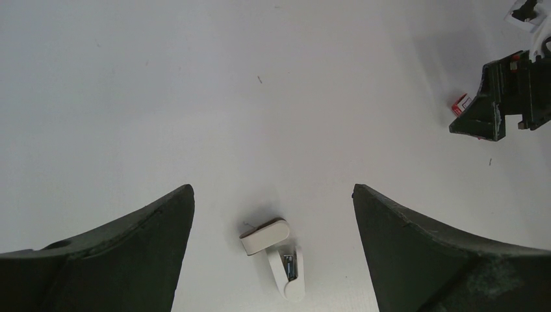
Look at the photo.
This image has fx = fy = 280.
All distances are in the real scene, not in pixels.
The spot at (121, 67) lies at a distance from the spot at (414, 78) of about 0.452 metres.
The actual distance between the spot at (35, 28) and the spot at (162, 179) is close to 0.280 metres.
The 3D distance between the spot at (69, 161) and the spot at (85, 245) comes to 0.369 metres.
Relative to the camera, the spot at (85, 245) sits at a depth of 0.072 metres.
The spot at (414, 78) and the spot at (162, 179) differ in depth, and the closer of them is the spot at (162, 179).
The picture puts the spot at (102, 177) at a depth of 0.367 metres.
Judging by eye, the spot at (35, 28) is 0.390 metres from the camera.
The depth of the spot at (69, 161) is 0.365 metres.
